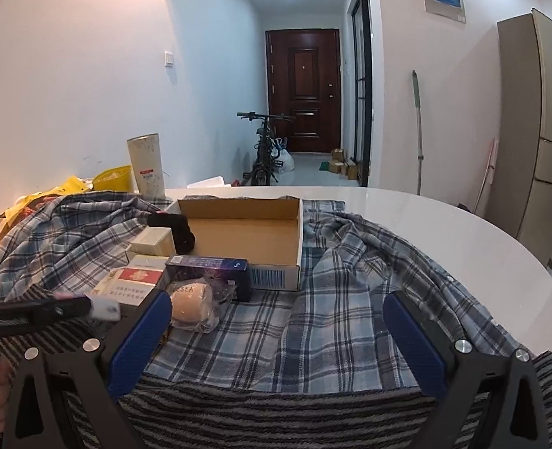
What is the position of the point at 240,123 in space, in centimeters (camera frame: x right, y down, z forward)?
(-39.4, -111.7, 261.0)

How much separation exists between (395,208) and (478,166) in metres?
1.481

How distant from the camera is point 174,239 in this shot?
35.5cm

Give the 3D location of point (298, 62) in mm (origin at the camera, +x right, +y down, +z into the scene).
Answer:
(365, -2634, 3499)

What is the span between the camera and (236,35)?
2.148 metres

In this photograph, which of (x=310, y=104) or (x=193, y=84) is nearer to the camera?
(x=193, y=84)

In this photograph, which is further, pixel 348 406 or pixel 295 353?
pixel 295 353

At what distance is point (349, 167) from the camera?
2979 millimetres

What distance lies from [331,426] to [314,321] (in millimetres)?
122

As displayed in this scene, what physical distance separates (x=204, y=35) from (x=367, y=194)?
1.851 meters

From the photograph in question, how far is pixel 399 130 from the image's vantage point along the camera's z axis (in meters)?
1.358

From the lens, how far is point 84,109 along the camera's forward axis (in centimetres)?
68.7

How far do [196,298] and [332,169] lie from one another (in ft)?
10.598

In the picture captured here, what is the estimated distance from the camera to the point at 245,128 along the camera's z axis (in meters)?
2.798

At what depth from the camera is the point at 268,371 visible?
0.646 feet

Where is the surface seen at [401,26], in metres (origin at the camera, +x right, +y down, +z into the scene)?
(0.775, -1.207, 1.042)

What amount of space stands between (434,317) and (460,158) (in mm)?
1651

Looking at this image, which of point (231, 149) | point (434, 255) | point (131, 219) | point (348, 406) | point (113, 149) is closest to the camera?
point (348, 406)

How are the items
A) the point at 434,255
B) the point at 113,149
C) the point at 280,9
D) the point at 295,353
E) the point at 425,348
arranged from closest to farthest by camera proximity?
the point at 425,348 → the point at 295,353 → the point at 434,255 → the point at 113,149 → the point at 280,9

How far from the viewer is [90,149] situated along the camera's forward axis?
765mm

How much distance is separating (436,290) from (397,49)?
1541 millimetres

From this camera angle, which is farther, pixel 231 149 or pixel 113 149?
pixel 231 149

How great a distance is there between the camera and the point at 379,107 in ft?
4.674
